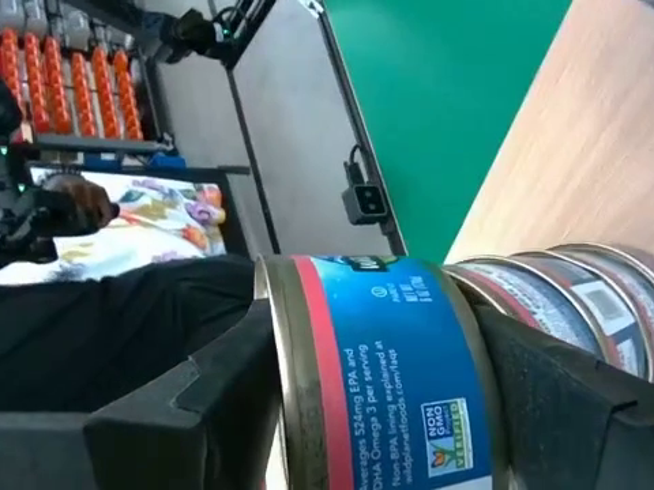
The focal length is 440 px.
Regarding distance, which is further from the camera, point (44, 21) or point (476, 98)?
point (44, 21)

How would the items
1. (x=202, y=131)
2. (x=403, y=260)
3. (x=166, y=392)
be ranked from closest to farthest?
(x=166, y=392) → (x=403, y=260) → (x=202, y=131)

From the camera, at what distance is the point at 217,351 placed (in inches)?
3.08

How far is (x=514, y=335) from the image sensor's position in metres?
0.085

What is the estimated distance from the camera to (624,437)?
0.055 meters

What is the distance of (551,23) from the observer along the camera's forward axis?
15.68 inches

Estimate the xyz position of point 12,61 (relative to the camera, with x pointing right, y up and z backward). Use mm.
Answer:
(-2253, 1315, -3201)

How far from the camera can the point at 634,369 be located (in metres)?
0.147

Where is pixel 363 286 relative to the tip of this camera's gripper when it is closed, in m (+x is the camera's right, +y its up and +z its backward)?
(-0.006, 0.010, 0.016)

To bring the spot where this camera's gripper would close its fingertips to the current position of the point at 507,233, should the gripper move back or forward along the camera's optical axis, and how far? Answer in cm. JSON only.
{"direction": "forward", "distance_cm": 17.6}

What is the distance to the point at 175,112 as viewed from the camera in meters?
3.404

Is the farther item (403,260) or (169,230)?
(169,230)

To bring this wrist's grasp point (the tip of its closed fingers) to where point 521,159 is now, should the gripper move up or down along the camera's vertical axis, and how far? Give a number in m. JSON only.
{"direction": "up", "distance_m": 0.073}

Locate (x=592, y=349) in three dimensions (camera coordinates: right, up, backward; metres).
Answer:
(0.080, -0.031, -0.130)

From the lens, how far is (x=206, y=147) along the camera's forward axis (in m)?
2.998

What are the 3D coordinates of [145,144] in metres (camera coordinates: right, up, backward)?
(-1.336, 0.736, -3.275)

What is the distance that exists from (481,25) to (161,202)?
83.31 inches

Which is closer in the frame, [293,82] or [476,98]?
[476,98]

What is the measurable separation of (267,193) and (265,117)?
40.6 cm

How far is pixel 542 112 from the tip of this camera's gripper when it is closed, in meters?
0.217

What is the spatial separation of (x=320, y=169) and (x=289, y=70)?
1.816 feet

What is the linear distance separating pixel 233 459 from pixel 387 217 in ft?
1.698

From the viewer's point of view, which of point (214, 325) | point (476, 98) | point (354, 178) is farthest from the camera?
point (214, 325)

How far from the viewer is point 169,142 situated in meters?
3.398

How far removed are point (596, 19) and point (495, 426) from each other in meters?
0.249

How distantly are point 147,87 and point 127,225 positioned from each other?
1868 mm

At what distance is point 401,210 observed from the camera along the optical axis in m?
0.563
